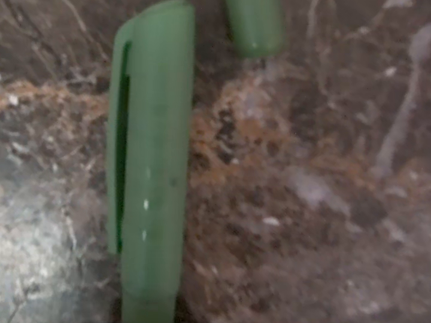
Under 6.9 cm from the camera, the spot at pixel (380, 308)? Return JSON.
{"value": false}
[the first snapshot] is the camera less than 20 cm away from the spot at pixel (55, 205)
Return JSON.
{"value": true}
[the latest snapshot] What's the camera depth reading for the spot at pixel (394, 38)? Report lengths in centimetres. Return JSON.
{"value_cm": 9.1}
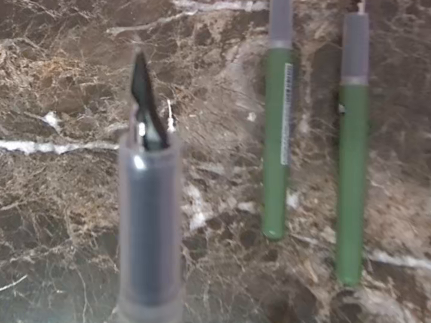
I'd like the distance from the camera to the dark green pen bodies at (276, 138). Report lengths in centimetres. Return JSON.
{"value_cm": 19.1}
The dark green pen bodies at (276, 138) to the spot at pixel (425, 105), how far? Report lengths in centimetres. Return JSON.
{"value_cm": 6.7}
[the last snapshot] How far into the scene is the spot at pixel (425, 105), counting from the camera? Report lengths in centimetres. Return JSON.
{"value_cm": 19.7}
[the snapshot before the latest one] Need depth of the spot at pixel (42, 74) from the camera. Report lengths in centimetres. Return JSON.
{"value_cm": 8.5}
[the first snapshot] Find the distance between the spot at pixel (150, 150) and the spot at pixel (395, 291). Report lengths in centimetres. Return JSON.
{"value_cm": 6.7}
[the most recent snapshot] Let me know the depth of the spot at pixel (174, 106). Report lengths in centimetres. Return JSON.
{"value_cm": 20.1}
